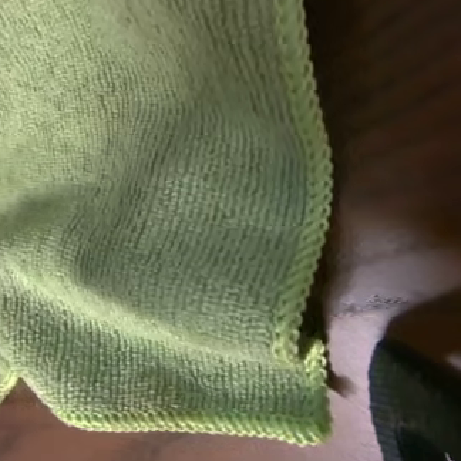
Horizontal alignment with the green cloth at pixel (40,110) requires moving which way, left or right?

left

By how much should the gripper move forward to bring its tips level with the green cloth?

5.8 centimetres

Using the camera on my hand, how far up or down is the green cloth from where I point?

up: 4.2 centimetres

